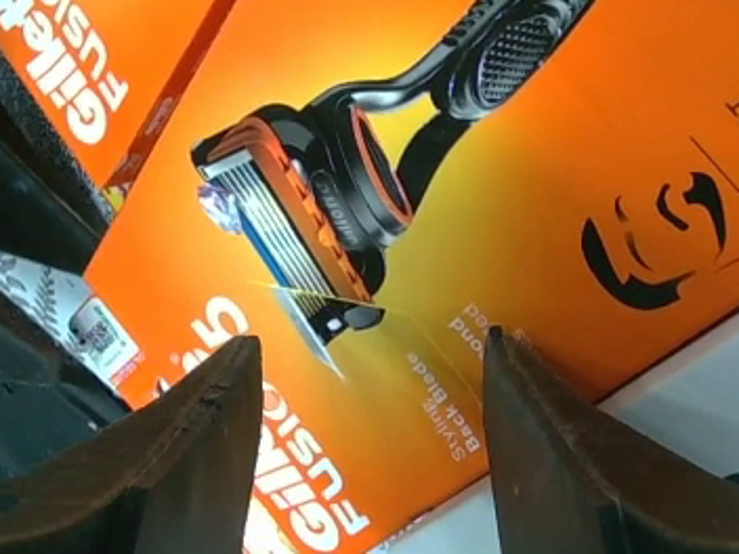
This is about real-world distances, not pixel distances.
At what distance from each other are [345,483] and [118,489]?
112 mm

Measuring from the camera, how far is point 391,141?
0.488ft

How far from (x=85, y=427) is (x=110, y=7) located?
0.174 metres

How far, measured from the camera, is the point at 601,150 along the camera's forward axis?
4.97 inches

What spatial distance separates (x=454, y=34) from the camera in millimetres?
134

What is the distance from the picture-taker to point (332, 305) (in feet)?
0.565

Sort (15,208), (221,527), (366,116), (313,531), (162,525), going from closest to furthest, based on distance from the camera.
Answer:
(162,525) → (221,527) → (366,116) → (313,531) → (15,208)

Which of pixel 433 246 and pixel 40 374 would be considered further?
pixel 40 374

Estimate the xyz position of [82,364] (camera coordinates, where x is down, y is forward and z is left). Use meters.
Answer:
(0.029, 0.280, 0.097)

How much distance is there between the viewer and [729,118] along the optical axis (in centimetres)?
11.3

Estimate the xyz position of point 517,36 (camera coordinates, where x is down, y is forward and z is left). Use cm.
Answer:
(-3.8, 12.8, -2.3)

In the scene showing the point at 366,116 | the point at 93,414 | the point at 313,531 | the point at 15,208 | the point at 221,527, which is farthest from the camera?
the point at 93,414

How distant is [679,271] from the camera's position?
12.4 centimetres

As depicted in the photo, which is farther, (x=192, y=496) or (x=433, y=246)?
(x=433, y=246)

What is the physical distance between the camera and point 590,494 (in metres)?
0.078

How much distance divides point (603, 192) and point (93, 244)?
0.158 metres

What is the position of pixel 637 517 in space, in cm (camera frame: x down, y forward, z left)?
(2.0, 6.8, -2.2)

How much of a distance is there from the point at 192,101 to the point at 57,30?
0.047 m

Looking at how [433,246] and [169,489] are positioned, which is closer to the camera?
[169,489]

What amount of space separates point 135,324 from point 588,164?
0.130m

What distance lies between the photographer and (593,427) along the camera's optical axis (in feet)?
0.324

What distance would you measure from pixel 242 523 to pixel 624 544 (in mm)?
74

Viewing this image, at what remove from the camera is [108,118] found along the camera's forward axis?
0.190m
